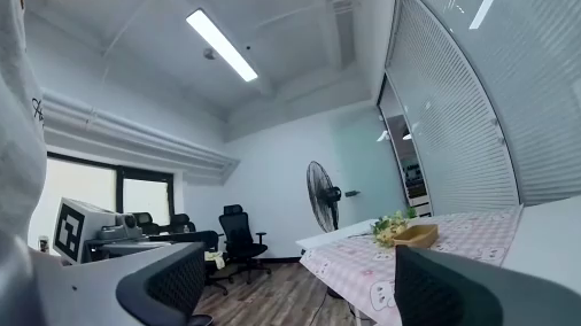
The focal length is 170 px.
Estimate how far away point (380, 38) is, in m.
1.62
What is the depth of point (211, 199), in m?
3.07
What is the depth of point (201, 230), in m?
2.63
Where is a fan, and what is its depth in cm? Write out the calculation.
Location: (324, 196)
Edges: (309, 197), (340, 194)
Span in pixels = √((340 − 309)² + (197 − 194)²) = 31 px
True span ≈ 33.7 cm
Distance = focal length × true span ÷ span in pixels = 170 × 33.7 ÷ 31 = 184.8 cm
